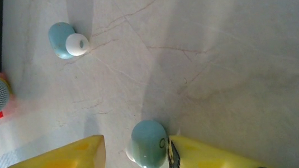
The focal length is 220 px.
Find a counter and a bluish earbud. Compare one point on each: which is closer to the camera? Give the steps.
Counter: at (208, 13), depth ≈ 7.0 cm
Bluish earbud: at (147, 143), depth ≈ 9.5 cm
Compare the depths: 7.0 < 9.5
Closer to the camera: counter
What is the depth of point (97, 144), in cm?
8.0
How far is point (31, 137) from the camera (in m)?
0.270
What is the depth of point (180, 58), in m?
0.082
